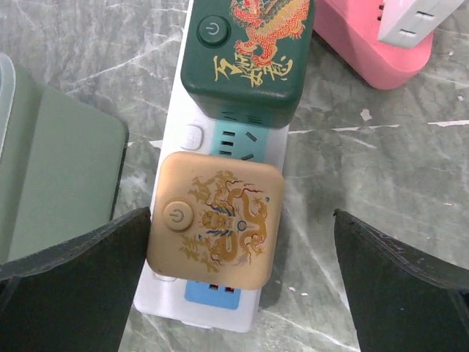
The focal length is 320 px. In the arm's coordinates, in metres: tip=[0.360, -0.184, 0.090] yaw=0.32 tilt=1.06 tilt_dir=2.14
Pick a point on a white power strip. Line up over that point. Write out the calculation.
White power strip: at (160, 301)
Going straight down, the gripper lands at: (241, 215)
Error right in the picture ≈ -0.080 m
Error up in the picture ≈ -0.058 m
Picture right, in the arm's axes = (cos(yaw), sin(yaw)) = (cos(0.32), sin(0.32)) = (0.949, 0.315)
Picture up, in the arm's axes = (-sin(yaw), cos(yaw)) = (-0.315, 0.949)
Move = error right × picture right + error up × picture up = -0.080 × (0.949, 0.315) + (-0.058) × (-0.315, 0.949) = (-0.058, -0.080) m
Target = tip + move = (0.360, -0.184) + (-0.058, -0.080) = (0.302, -0.264) m
Length of the move = √((-0.058)² + (-0.080)²) = 0.099 m
Lined up before the move (within 0.02 m)? 0.099 ≥ 0.02, so no
